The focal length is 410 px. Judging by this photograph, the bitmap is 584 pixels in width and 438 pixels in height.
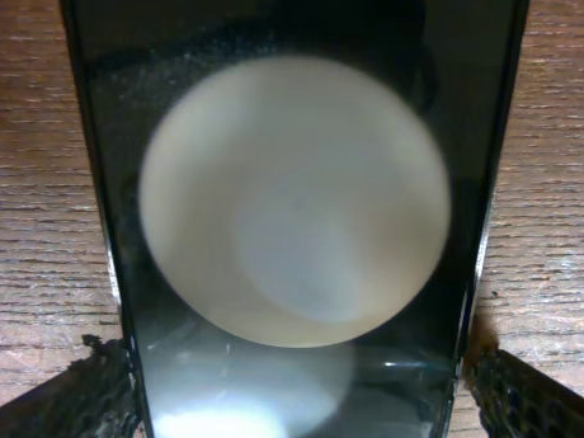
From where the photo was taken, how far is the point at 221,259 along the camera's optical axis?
0.08 m

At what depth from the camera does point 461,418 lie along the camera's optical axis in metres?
0.10

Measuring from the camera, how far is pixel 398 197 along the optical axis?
0.07 m

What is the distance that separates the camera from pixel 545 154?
7.6cm

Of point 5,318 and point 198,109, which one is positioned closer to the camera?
point 198,109

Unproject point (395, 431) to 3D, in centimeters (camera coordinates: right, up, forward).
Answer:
(2.4, -5.0, 9.5)

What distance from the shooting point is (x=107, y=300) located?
0.09 meters

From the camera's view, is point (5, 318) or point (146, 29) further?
point (5, 318)

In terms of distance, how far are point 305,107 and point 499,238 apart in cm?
4.8

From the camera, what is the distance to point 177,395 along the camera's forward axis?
0.307 feet

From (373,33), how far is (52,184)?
0.07 meters

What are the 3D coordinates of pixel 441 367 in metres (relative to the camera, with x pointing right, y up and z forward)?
(0.033, -0.033, 0.089)

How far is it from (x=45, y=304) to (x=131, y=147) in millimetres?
46

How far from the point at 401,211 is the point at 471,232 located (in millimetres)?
16

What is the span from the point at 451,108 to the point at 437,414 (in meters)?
0.07

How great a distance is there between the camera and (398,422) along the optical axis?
9.3 centimetres

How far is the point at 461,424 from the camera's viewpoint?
0.10 m

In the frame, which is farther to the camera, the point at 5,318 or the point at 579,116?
the point at 5,318

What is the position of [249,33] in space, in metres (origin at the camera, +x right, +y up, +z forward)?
(-0.007, 0.030, 0.068)

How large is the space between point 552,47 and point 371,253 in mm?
49

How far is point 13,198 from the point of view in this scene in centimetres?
8.7
